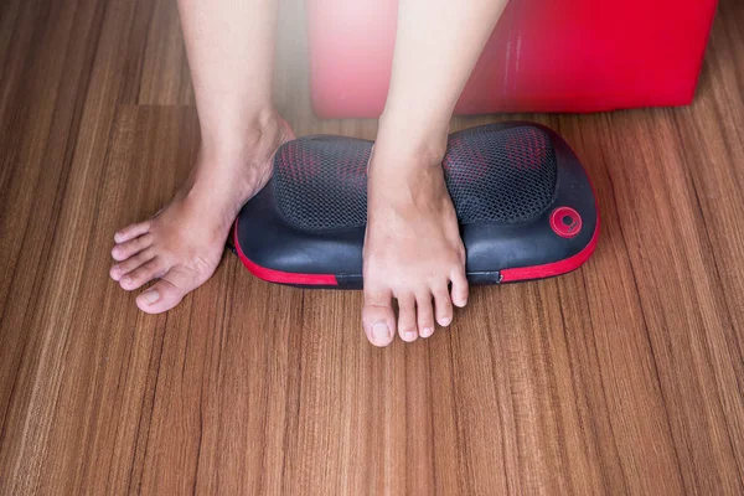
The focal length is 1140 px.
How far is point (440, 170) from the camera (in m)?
1.024
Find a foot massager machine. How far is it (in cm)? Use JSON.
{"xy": [482, 187], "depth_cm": 102.6}
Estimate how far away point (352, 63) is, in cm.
111.2
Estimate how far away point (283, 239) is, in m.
1.028
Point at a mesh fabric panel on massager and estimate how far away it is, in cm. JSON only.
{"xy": [466, 163], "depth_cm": 104.3}
